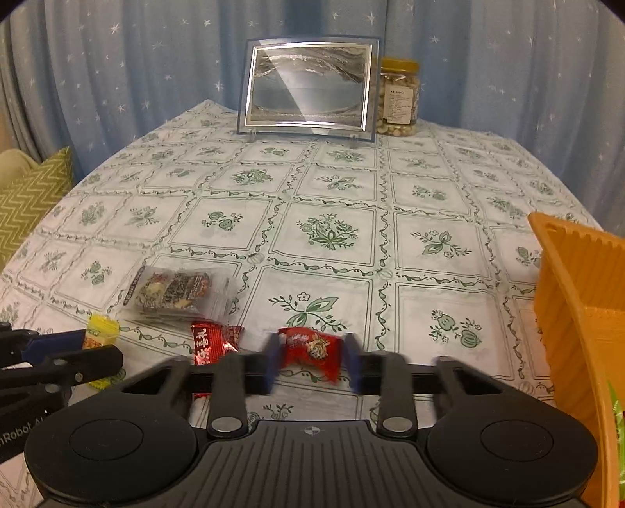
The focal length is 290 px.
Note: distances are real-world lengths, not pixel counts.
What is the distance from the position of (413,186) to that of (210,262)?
22.7cm

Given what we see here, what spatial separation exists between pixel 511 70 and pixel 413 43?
229mm

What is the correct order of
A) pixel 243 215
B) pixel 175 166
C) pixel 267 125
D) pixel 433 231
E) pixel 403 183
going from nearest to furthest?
1. pixel 433 231
2. pixel 243 215
3. pixel 403 183
4. pixel 175 166
5. pixel 267 125

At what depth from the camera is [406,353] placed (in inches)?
6.46

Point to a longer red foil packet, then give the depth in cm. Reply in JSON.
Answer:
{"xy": [209, 341], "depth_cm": 15.4}

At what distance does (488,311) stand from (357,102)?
337 mm

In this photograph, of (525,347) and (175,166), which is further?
(175,166)

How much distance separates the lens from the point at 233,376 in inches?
3.06

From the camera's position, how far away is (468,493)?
0.112ft

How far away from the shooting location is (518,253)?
0.22 meters

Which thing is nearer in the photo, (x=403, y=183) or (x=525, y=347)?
(x=525, y=347)

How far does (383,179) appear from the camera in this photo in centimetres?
31.5

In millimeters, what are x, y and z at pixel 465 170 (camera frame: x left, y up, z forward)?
(-210, 137, 344)

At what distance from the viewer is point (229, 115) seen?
0.56 meters

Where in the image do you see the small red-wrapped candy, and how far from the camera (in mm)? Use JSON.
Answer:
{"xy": [310, 349], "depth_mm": 137}

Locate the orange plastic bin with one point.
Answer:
(578, 296)

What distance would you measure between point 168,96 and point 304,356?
2.637 feet

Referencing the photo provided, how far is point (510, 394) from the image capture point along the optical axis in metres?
0.06

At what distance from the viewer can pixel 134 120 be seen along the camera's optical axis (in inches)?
26.29

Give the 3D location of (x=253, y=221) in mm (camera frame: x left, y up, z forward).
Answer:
(53, 45, 260)
